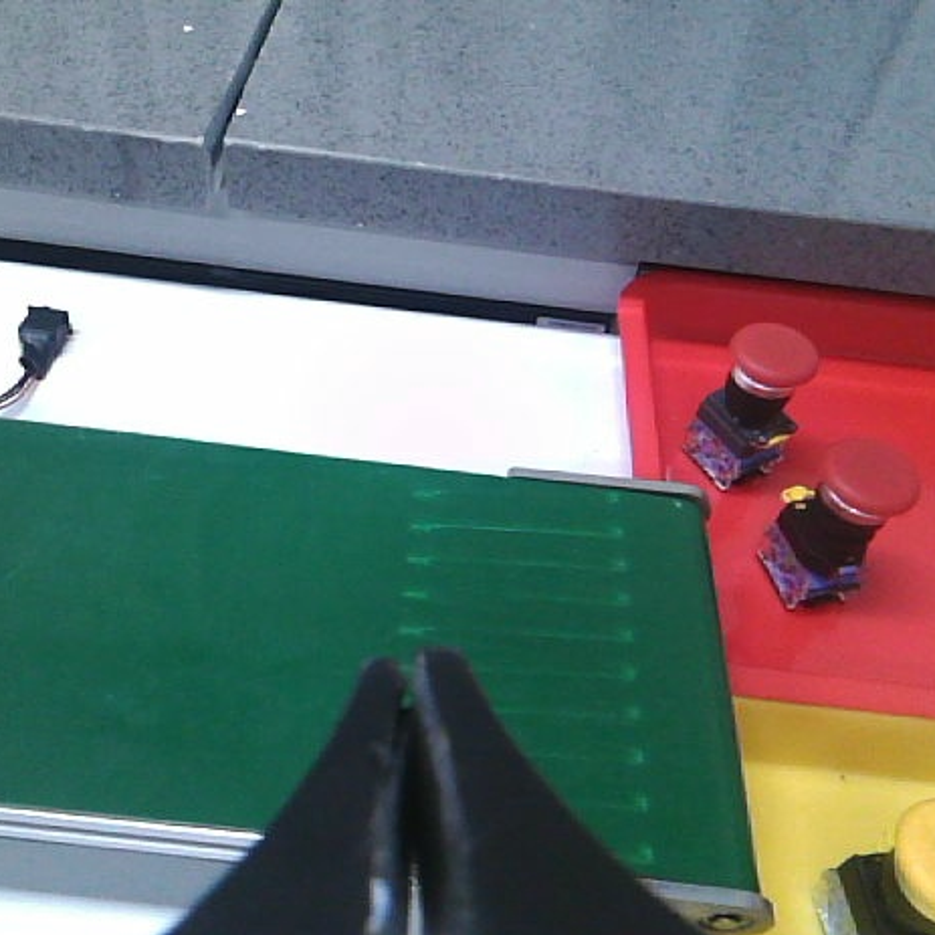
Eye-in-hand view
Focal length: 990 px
Which is in closer range of the fingertips, the red button at pixel (x=778, y=358) or the small black connector at pixel (x=47, y=328)? Reply in plain English.
Looks like the red button.
How big is the gap between the gripper tips and the yellow tray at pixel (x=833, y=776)? Reply in plain English.
The gap is 32.4 cm.
